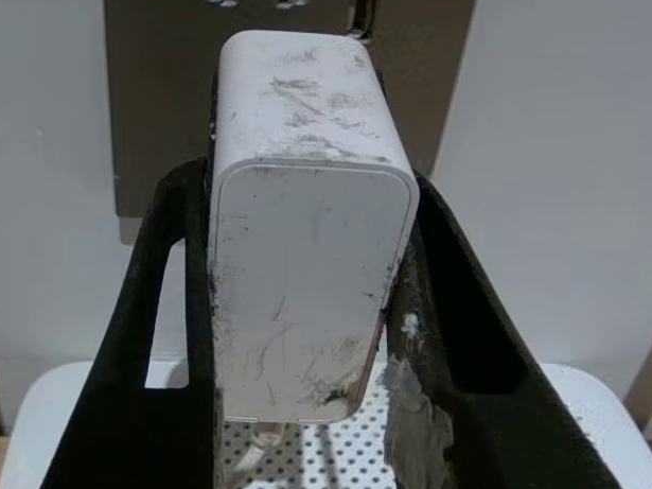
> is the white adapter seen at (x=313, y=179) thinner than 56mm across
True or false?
True.
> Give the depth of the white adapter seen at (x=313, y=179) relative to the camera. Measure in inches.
3.7in.
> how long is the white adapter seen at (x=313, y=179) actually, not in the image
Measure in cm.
It's 6.9cm long.
